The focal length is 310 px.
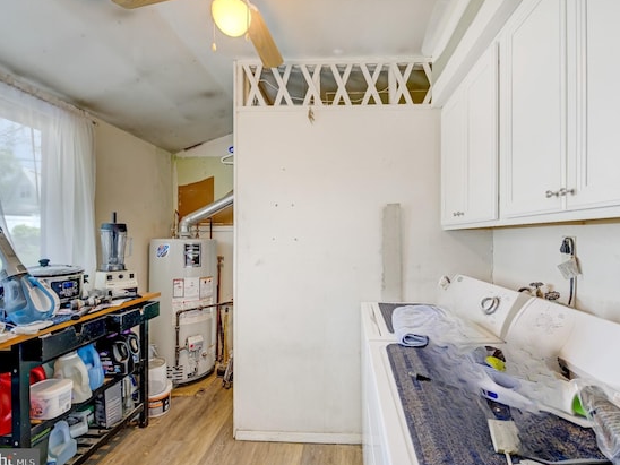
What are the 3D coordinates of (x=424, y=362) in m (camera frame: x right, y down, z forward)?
(0.41, 0.46, 1.08)

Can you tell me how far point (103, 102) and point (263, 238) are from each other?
1.52 meters

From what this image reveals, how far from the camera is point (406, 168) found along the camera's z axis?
6.59 feet

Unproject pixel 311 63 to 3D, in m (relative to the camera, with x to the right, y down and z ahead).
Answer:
(0.02, -1.14, 2.08)

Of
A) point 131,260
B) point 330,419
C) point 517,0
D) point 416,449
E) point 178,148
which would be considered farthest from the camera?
point 178,148

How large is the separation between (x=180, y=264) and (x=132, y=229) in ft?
1.70

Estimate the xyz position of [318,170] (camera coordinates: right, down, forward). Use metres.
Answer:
(0.06, -0.41, 2.05)

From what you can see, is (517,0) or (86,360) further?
(86,360)

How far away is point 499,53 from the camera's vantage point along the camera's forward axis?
1.19m

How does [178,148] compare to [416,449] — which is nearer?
[416,449]

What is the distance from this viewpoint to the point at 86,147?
225 cm

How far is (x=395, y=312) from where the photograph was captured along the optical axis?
5.28 ft

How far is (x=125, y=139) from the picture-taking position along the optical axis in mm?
2745

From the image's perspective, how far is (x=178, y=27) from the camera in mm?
1856

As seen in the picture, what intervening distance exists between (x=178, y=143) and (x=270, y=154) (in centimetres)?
162

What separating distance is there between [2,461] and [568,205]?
235 centimetres

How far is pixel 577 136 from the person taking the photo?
784 mm

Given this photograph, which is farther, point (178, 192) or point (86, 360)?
point (178, 192)

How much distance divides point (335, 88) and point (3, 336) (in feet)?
7.69

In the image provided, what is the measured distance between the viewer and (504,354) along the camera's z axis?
1036 millimetres

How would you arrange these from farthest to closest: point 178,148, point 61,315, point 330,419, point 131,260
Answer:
1. point 178,148
2. point 131,260
3. point 330,419
4. point 61,315

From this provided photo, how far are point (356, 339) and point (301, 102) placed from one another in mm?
1822

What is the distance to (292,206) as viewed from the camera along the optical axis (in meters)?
2.07
